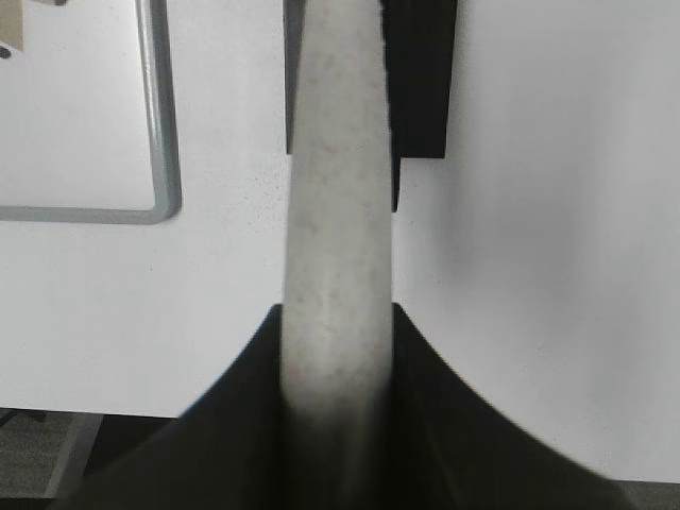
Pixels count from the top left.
- the depth at the black knife stand near x=425, y=73? In inches, please. Return JSON.
- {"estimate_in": 9.6}
- the depth at pixel x=85, y=377? In inches, please. Return JSON.
- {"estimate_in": 12.3}
- the depth at pixel x=61, y=325? In inches, please. Return JSON.
- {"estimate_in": 11.9}
- the depth at pixel x=271, y=323? In inches, please. Return JSON.
- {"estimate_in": 4.1}
- the depth at pixel x=38, y=327? In inches, please. Return JSON.
- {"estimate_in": 11.9}
